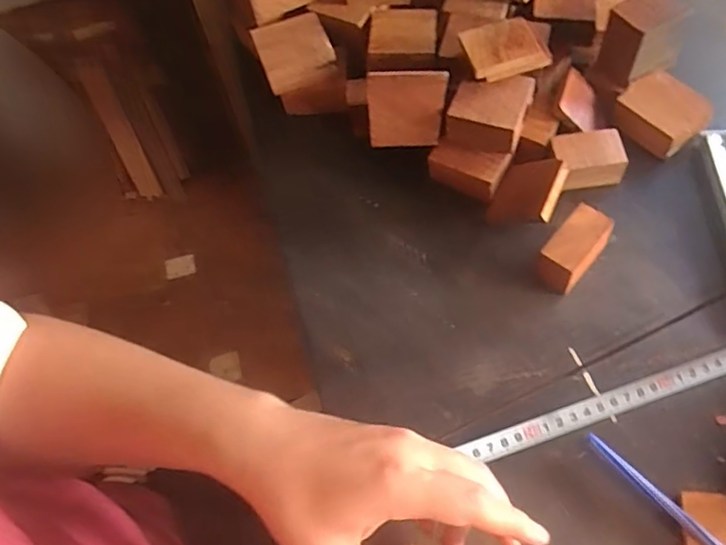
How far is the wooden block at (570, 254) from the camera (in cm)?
43.0
